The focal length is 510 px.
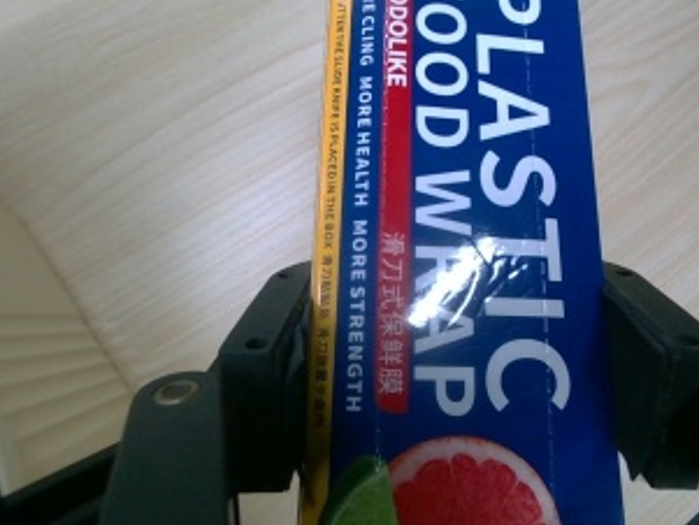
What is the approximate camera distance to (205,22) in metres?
0.290

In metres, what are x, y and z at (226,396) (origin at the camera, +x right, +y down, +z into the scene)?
(-0.017, 0.019, 0.074)

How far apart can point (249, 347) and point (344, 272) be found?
23 millimetres

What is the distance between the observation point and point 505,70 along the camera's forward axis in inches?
4.38

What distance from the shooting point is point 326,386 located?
3.32 inches

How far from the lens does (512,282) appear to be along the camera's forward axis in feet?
0.292

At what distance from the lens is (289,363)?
0.256ft

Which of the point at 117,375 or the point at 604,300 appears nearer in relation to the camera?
the point at 604,300

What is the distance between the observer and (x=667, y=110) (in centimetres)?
30.9

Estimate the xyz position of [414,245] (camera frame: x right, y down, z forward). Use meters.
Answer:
(0.012, -0.003, 0.092)

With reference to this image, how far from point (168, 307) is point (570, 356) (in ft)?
0.773

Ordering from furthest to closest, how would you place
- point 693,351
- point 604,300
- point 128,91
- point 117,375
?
point 128,91 > point 117,375 > point 604,300 > point 693,351

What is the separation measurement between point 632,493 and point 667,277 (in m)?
0.136

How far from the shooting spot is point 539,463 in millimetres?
79

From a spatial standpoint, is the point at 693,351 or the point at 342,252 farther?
the point at 342,252

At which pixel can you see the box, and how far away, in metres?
(479, 254), 0.091 metres

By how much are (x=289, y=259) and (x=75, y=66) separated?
0.151m

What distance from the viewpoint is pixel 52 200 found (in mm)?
276
